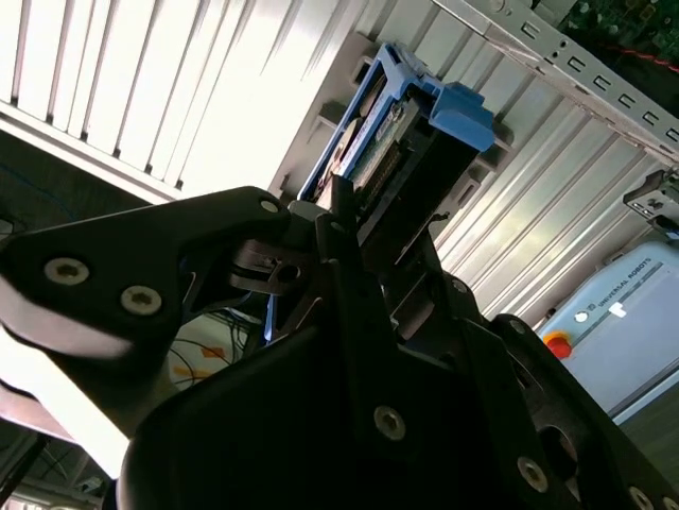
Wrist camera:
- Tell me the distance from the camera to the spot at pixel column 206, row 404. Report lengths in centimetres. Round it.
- 6 centimeters
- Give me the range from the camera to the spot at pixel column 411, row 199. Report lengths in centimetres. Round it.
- 13 centimeters
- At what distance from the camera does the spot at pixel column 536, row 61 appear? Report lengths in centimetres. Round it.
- 30 centimeters
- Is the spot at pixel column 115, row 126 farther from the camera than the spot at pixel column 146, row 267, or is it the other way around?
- the spot at pixel column 115, row 126
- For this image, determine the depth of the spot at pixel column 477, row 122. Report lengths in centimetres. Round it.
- 12 centimeters
